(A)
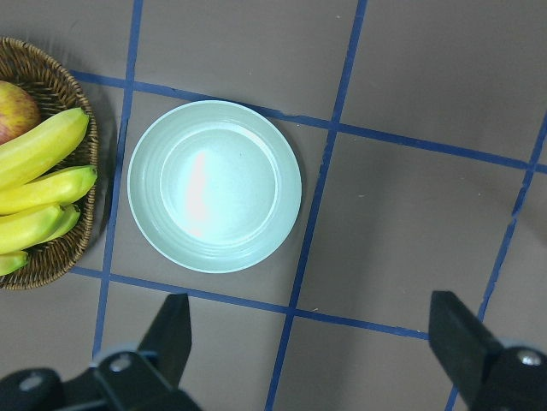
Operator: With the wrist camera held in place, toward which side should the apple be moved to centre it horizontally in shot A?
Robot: right
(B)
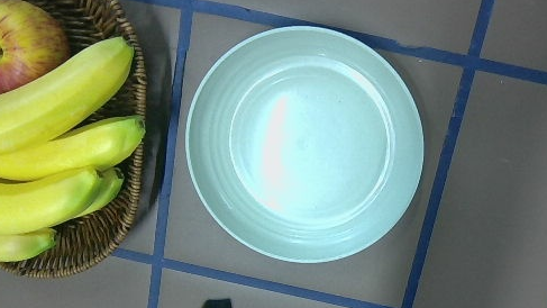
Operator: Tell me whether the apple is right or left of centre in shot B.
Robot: left
